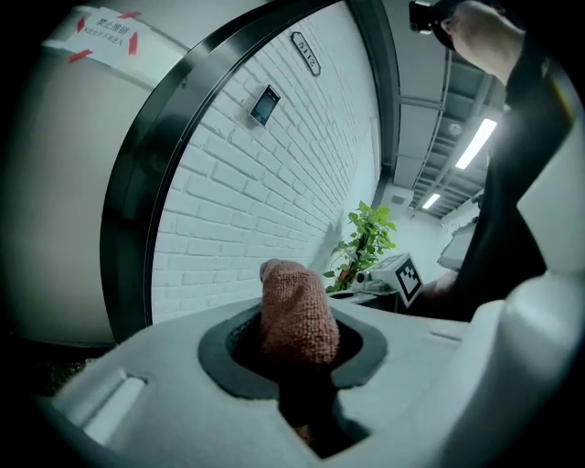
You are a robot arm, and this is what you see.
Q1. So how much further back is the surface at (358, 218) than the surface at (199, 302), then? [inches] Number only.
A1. 37.1

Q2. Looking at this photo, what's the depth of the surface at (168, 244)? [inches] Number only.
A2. 12.8

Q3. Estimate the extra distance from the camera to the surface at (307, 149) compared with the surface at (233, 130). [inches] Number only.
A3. 12.0

